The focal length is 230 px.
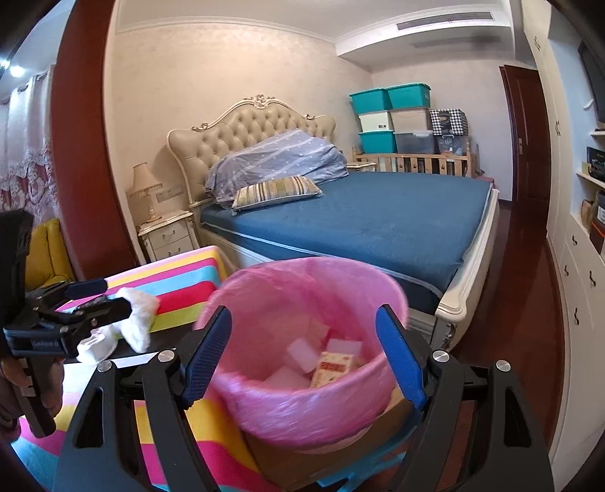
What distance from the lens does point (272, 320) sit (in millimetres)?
343

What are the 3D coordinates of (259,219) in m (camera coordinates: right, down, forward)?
(-0.237, -0.160, 1.203)

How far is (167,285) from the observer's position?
0.389 metres

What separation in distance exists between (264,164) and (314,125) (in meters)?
1.277

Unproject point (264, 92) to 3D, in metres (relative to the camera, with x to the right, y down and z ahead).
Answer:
(-0.458, -1.789, 2.186)

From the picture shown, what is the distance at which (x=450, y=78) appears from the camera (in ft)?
7.592

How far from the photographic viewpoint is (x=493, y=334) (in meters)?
0.893

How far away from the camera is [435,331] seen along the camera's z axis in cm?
54.9

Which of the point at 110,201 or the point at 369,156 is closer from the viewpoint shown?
the point at 110,201

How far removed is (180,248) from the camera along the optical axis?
5.480 ft

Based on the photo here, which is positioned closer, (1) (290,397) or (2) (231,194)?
(1) (290,397)

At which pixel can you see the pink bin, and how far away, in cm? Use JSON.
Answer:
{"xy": [340, 405], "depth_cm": 14.7}

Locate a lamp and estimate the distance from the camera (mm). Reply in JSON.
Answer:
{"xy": [142, 186], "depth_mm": 1488}

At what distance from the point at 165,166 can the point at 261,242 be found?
136.9 centimetres

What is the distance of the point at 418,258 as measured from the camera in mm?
607

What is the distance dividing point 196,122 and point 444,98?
11.521 ft

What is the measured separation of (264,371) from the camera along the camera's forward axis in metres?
0.297

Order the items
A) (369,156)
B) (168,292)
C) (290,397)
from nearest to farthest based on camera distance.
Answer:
(290,397) < (168,292) < (369,156)

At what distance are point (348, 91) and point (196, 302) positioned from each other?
12.591 ft

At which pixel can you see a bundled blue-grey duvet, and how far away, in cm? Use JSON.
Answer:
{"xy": [280, 163], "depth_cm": 182.4}
